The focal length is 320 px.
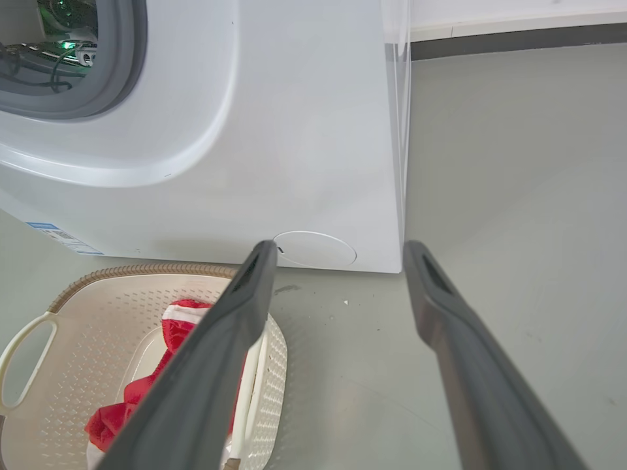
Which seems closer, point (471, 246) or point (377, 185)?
point (377, 185)

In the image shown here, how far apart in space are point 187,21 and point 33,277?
0.74m

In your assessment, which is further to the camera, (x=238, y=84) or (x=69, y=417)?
(x=69, y=417)

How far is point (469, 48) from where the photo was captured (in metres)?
0.71

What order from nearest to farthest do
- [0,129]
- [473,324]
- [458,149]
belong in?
[473,324]
[0,129]
[458,149]

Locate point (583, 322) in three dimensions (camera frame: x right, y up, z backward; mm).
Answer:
(345, -112, -381)

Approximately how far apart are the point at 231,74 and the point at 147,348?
1.513 feet

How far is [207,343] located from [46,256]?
2.819 feet

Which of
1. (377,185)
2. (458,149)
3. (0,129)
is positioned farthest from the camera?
(458,149)

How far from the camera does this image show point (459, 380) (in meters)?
0.07

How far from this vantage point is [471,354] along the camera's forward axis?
0.225 feet

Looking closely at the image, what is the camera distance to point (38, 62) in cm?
35.9

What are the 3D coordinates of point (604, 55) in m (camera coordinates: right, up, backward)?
(0.615, 0.381, -0.608)

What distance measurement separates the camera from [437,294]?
3.29 inches

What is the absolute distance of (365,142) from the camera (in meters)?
0.25

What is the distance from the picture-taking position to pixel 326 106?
229 mm

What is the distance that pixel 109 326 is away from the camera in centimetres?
47.7

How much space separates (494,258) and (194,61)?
17.57 inches

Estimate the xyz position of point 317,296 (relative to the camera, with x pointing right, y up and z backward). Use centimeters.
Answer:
(0.6, -9.5, -49.7)

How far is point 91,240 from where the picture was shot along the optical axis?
559mm

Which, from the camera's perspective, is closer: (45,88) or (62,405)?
(45,88)

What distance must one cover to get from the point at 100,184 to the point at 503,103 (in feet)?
2.31
